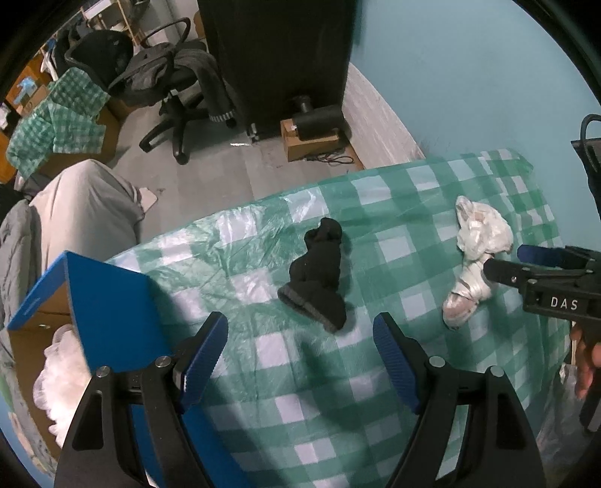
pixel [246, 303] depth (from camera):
20 cm
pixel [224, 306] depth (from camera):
20 cm
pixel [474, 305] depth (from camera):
16 cm
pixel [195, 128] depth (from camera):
111 cm
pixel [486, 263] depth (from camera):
16 cm
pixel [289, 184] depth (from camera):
101 cm
